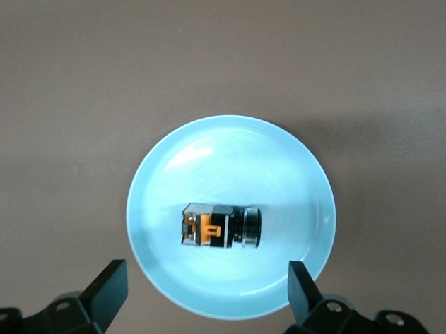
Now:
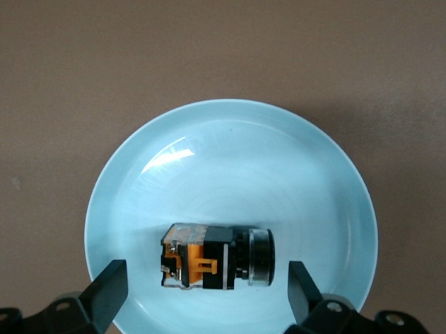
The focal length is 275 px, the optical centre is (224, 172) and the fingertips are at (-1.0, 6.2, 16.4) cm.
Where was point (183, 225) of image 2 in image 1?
[197, 204]
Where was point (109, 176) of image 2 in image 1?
[145, 168]
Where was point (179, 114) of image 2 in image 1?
[197, 125]
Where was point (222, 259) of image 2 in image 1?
[224, 226]
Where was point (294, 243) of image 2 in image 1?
[277, 220]
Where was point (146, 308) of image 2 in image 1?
[167, 266]
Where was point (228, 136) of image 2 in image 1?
[232, 141]
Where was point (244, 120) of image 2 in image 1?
[244, 129]
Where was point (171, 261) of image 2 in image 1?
[188, 227]
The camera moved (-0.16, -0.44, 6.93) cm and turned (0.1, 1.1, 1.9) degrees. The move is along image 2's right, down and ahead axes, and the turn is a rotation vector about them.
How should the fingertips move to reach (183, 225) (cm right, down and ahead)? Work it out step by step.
In image 1: (197, 204)
Lens distortion: small
With the camera's turn undone = (197, 204) rotated by (-0.1, -1.1, -1.9) degrees = (193, 206)
Parallax in y = 206 - 225 = -19 px
Pixels from centre = 206 - 172 = 34 px
Depth = (focal length · move down - pixels from centre · move ahead) / parallax = (275 · (-0.44) - 34 · 6.93) / (-19) = (-121 - 235.62) / (-19) = -356.62 / (-19) = 18.8 cm
Right of the camera = (x - centre x) · depth / focal length = (183 - 224) · 18.8 / 275 = -2.8 cm
Down from the camera = (y - centre y) · depth / focal length = (225 - 172) · 18.8 / 275 = 3.6 cm
Offset = (right, down, depth) - fingertips = (-2.8, 3.6, 18.8) - (-1.0, 6.2, 16.4) = (-1.8, -2.6, 2.4) cm
Would the fingertips close on that exact spot? no
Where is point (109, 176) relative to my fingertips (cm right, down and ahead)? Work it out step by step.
In image 1: (145, 168)
Lens distortion: small
With the camera's turn undone = (145, 168) rotated by (-0.1, -1.1, -1.9) degrees = (139, 171)
Parallax in x = 139 - 109 = 30 px
Pixels from centre = 139 - 224 = -85 px
Depth = (focal length · move right - pixels from centre · move ahead) / parallax = (275 · (-0.16) - (-85) · 6.93) / 30 = (-44 - (-589.05)) / 30 = 545.05 / 30 = 18.2 cm
Right of the camera = (x - centre x) · depth / focal length = (109 - 224) · 18.2 / 275 = -7.6 cm
Down from the camera = (y - centre y) · depth / focal length = (176 - 172) · 18.2 / 275 = 0.3 cm
Offset = (right, down, depth) - fingertips = (-7.6, 0.3, 18.2) - (-1.0, 6.2, 16.4) = (-6.6, -5.9, 1.8) cm
Would the fingertips close on that exact spot? no
